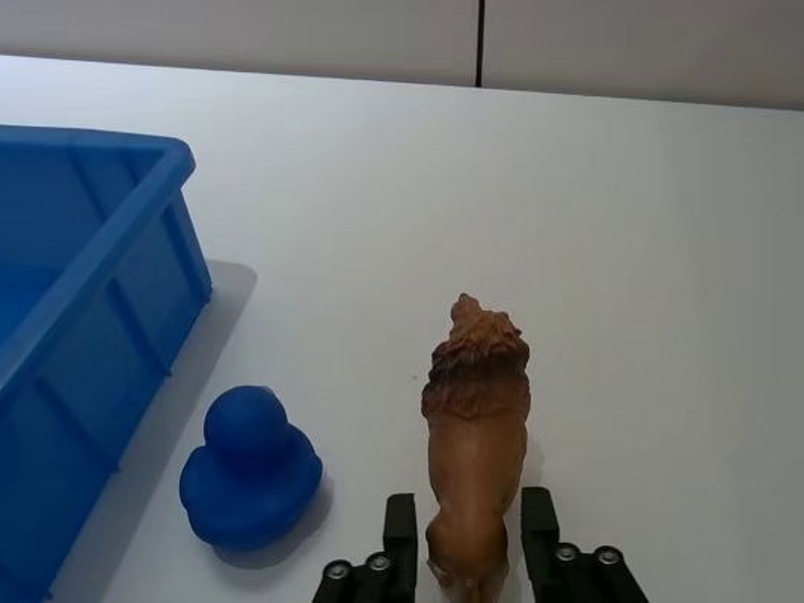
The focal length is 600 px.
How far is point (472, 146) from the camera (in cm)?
38.3
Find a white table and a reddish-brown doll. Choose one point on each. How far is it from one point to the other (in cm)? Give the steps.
White table: pixel (726, 302), depth ≈ 28.6 cm
Reddish-brown doll: pixel (477, 407), depth ≈ 17.1 cm
Gap across the image ≈ 13.2 cm
Depth gap = 28.6 − 17.1 = 11.5 cm
Total distance = √(gap across the image² + depth gap²) = √(13.2² + 11.5²) = 17.5 cm
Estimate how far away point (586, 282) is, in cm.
29.5
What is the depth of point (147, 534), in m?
0.204
